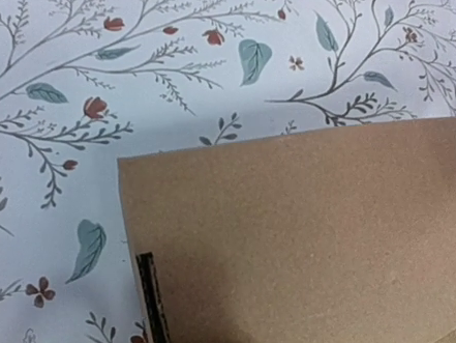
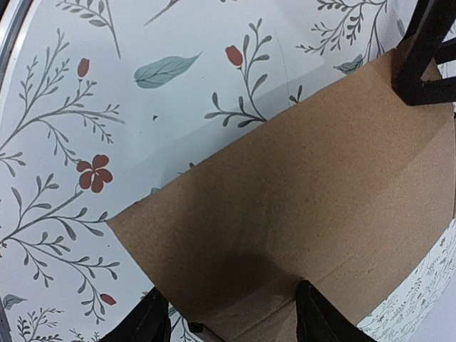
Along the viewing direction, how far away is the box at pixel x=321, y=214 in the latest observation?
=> 87 mm
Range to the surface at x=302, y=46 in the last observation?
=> 115 mm
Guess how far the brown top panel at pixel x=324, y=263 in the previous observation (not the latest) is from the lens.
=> 109 mm
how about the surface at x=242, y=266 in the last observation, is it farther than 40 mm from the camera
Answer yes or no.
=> yes
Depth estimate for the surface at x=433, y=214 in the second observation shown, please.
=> 112 mm
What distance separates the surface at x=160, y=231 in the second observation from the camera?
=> 77 mm
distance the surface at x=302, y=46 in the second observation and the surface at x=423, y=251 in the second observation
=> 146 mm
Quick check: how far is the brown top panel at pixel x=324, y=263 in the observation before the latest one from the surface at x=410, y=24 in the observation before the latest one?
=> 238 mm
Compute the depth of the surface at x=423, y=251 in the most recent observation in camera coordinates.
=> 115 mm
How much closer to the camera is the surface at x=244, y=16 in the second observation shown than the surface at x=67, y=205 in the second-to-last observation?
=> 38 mm
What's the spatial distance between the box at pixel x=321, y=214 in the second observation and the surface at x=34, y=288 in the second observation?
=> 167 mm
